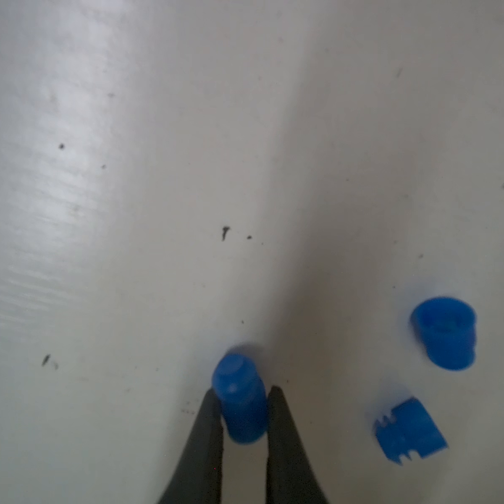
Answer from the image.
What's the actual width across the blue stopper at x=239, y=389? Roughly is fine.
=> ~14 millimeters
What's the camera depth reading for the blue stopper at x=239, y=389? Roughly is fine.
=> ~84 millimeters
